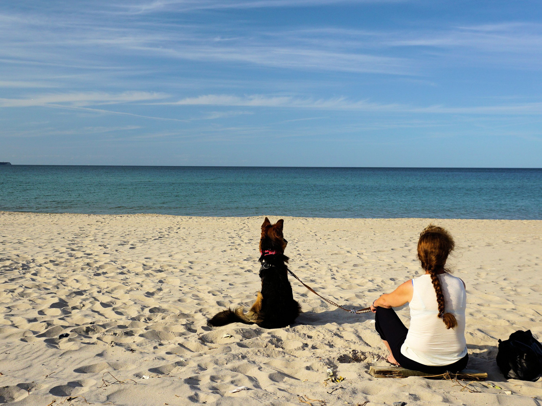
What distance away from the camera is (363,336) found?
4590mm

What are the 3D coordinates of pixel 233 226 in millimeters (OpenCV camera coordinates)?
(-1337, 830, 15103)

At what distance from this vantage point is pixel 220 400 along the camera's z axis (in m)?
3.05

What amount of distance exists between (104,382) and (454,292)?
2746 mm

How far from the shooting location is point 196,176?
77.2 metres

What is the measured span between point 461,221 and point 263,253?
1596 centimetres

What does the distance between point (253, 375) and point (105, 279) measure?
3910 mm

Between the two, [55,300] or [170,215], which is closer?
[55,300]

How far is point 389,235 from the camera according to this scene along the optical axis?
42.8 feet

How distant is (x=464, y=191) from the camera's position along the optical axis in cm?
4197

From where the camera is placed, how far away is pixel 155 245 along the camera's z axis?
33.6 feet

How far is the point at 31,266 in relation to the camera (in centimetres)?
731

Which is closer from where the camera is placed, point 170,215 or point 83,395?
point 83,395

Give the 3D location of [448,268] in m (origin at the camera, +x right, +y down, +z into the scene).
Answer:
(1.39, 0.52, 3.42)

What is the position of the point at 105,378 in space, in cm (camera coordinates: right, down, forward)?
(-131, 139, 337)

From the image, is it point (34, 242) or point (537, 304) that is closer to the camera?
point (537, 304)

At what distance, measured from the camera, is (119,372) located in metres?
3.49

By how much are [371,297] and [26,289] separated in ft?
15.9

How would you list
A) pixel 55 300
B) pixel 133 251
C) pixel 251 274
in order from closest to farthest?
pixel 55 300 < pixel 251 274 < pixel 133 251

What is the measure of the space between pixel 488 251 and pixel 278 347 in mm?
7909

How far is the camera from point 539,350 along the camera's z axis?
3.72m

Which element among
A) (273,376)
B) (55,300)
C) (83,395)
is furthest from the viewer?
(55,300)

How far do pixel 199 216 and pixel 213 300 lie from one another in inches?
585
